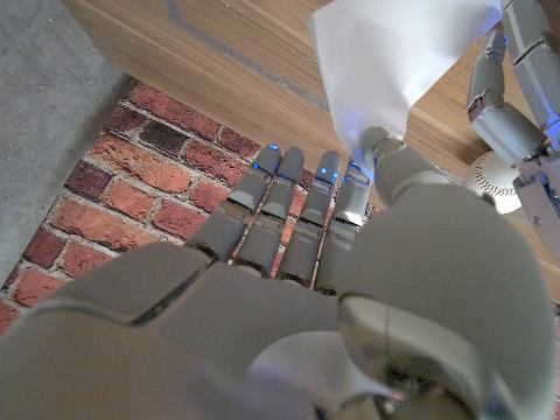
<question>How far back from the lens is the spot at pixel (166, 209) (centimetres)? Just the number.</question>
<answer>59.0</answer>
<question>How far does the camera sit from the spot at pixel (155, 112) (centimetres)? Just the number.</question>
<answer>62.1</answer>
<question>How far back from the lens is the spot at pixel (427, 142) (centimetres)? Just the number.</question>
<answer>33.4</answer>
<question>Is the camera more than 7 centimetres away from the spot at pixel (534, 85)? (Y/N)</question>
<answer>Y.</answer>
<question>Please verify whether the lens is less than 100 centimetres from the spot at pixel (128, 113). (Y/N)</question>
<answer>Y.</answer>
